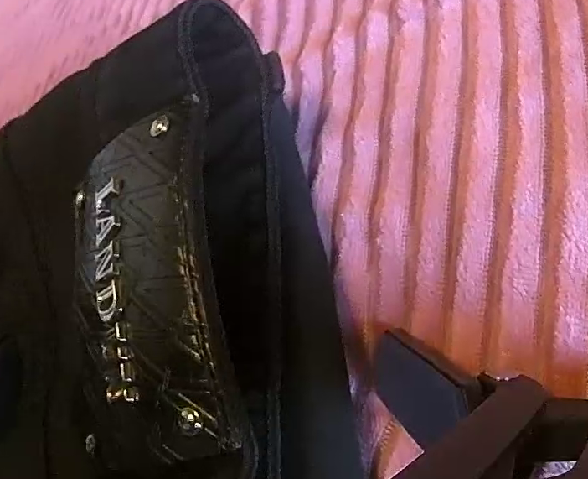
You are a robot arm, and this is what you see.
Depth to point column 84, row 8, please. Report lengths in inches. 17.1 inches.
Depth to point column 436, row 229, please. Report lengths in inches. 6.9 inches.
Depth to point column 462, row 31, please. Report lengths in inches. 7.8 inches.
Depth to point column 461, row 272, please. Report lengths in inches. 6.4 inches.
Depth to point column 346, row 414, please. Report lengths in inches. 6.1 inches.
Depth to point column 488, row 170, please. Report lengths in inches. 6.7 inches.
